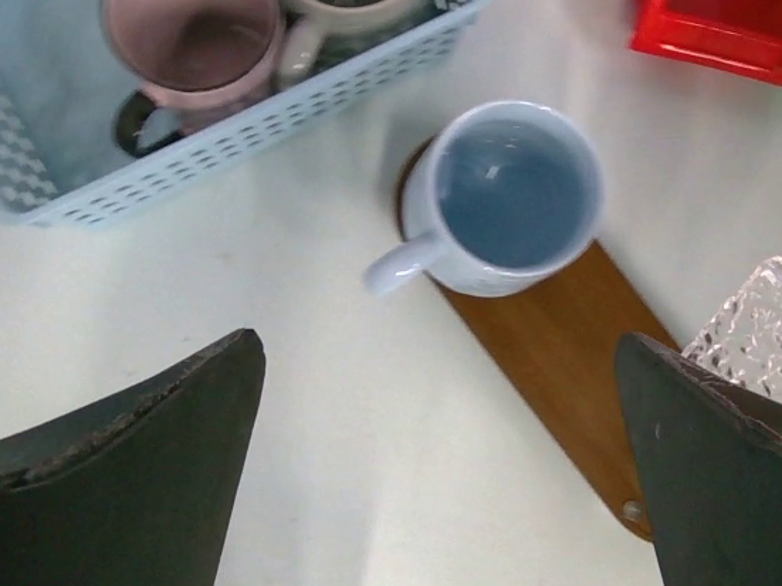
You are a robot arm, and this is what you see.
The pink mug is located 320 mm from the end effector's fingertips.
